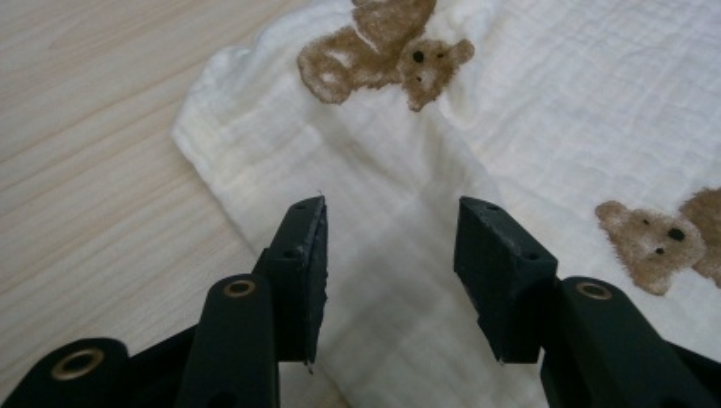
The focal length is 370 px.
Question: Looking at this photo, what's the depth of the cloth at (408, 170), in cm? No need to be exact.
Answer: about 14 cm

Question: Can you tell how far the spot at (322, 335) is from the camera, in cm? No need to be exact.
Answer: about 12 cm

Question: How much extra depth does the spot at (56, 58) have over the spot at (570, 187), in cm? No need to be exact.
Answer: about 3 cm

Question: How far back from the lens is the spot at (684, 313), in cm? No need to be exact.
Answer: about 12 cm

Question: distance from the cloth at (408, 170) to the spot at (669, 218), in cm? No need to be exact.
Answer: about 10 cm

Question: Range to the spot at (669, 218), in cm? No need to be exact.
Answer: about 14 cm

